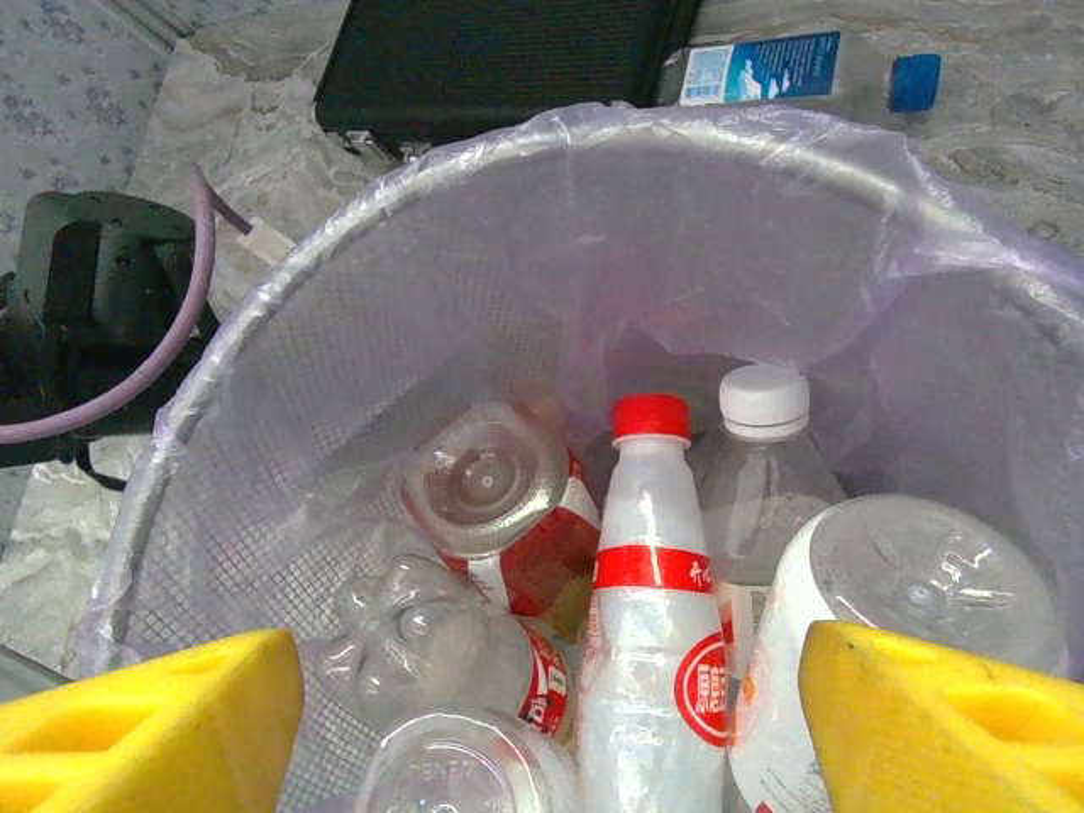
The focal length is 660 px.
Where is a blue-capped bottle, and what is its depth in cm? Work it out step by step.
Location: (779, 70)
Endpoints: (671, 60), (939, 84)
Size in the image = √((939 - 671)² + (84 - 60)²) = 269 px
Physical size ≈ 15.9 cm
Depth = focal length × physical size / size in the image = 660 × 15.9 / 269 = 39.0 cm
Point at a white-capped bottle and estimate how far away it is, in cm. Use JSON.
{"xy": [763, 409], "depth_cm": 21.5}
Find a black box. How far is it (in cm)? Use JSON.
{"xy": [493, 70], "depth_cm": 47.5}
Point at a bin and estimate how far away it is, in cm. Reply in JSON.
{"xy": [712, 127], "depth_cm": 14.4}
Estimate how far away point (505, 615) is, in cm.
25.7
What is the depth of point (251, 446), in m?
0.218
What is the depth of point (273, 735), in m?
0.085
